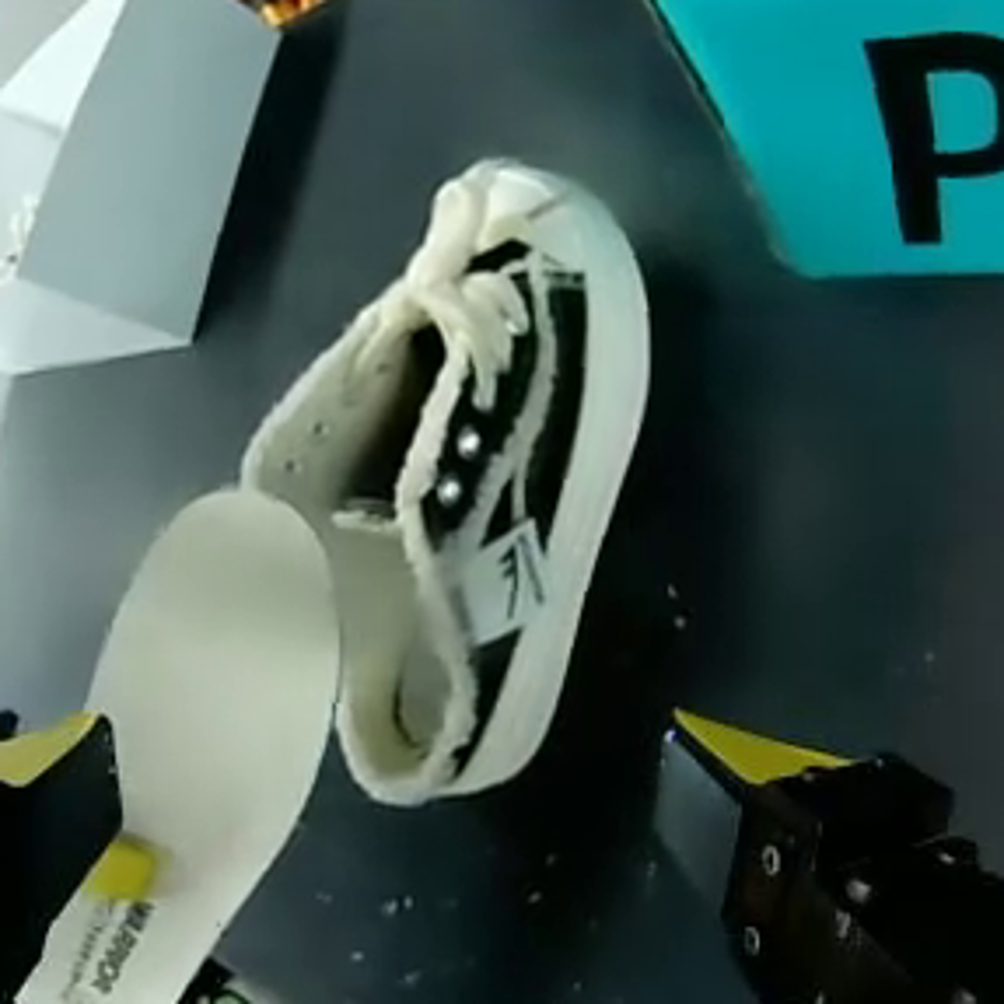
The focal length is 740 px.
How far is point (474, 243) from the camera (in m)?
0.26
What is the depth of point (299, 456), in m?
0.27
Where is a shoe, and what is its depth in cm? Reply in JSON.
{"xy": [453, 446], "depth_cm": 23.1}
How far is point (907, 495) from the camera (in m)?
0.21
